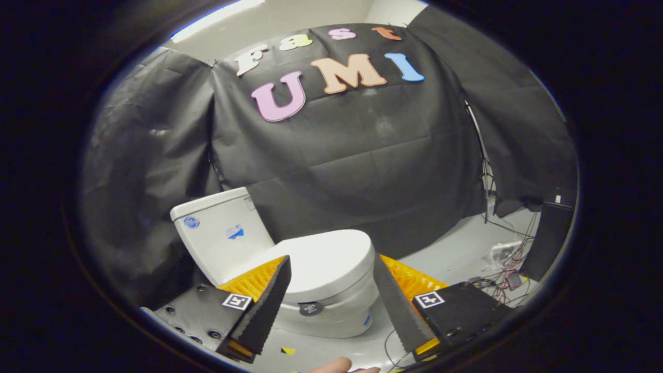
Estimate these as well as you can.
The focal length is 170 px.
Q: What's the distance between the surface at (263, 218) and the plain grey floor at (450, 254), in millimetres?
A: Roughly 996 millimetres in a straight line.
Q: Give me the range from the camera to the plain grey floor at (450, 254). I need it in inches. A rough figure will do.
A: The plain grey floor at (450, 254) sits about 26 inches away.
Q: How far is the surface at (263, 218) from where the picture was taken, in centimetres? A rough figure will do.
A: It's about 85 centimetres away.
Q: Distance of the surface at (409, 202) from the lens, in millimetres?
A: Around 772 millimetres.
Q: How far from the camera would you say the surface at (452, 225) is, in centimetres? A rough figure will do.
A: It's roughly 82 centimetres from the lens.
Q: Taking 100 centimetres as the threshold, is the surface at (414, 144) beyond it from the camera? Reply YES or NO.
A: NO
